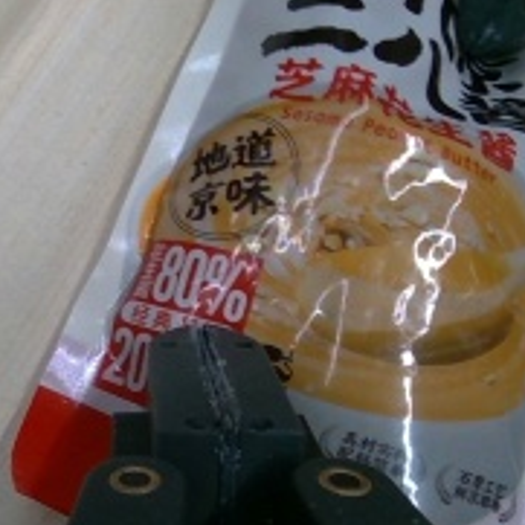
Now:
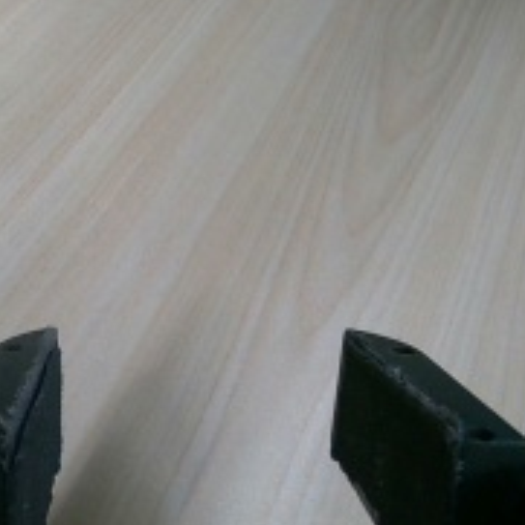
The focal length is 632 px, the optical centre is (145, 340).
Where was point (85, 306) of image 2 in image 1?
hidden
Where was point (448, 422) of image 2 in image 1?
on the gripper
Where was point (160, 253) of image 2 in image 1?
hidden
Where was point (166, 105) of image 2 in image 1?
hidden
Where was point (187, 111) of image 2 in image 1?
hidden
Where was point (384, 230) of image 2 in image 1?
out of view
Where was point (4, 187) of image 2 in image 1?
[114, 227]
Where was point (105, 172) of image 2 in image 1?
hidden
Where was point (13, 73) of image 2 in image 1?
[111, 68]
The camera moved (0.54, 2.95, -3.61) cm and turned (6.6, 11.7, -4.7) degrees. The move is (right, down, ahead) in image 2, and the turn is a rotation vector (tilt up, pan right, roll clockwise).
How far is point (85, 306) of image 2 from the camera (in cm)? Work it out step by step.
Same point in image 1: hidden, so can't triangulate
Depth ≈ 15.4 cm
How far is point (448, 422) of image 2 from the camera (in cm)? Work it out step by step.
Same point in image 1: it moves with the camera, so can't triangulate
Depth ≈ 7.3 cm
